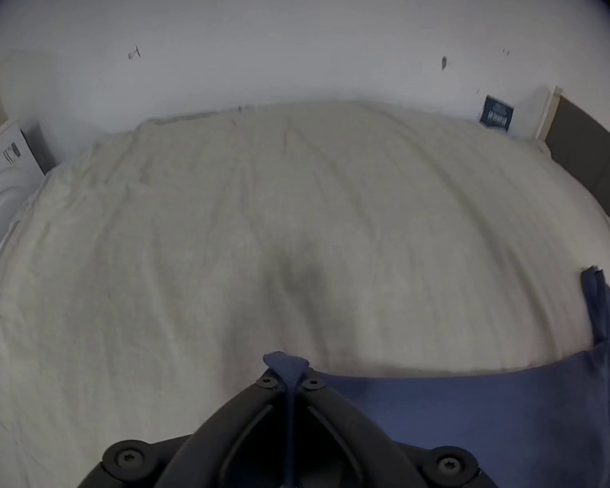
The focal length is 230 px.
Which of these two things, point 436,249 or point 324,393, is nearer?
point 324,393

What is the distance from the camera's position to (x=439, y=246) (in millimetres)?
210

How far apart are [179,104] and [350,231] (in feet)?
2.482

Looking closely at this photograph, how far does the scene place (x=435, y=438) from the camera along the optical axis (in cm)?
10.3

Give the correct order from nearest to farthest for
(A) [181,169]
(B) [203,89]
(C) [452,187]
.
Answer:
(C) [452,187], (A) [181,169], (B) [203,89]

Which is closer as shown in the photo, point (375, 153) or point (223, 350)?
point (223, 350)

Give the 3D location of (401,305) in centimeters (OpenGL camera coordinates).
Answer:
(7.9, -4.9, -17.0)

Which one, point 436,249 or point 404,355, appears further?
point 436,249

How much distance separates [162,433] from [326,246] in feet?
0.679

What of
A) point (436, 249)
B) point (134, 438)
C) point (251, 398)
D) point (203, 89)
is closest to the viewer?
point (251, 398)

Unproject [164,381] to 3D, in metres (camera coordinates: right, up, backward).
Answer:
(-0.104, -0.100, -0.126)

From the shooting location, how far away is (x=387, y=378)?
133 mm

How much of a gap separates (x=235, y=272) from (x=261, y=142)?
0.261 m

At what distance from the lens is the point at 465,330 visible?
0.504 ft

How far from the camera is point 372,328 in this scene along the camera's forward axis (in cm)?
15.8

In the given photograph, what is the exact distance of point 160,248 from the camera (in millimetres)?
207

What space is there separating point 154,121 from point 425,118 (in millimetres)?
771

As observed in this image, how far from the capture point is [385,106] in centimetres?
55.5

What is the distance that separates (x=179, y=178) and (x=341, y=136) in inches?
10.80

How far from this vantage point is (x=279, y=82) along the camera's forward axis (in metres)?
0.597

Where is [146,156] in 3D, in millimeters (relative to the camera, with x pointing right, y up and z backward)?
(-311, 184, -363)

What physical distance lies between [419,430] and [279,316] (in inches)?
5.39

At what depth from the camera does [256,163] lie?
30.9 cm
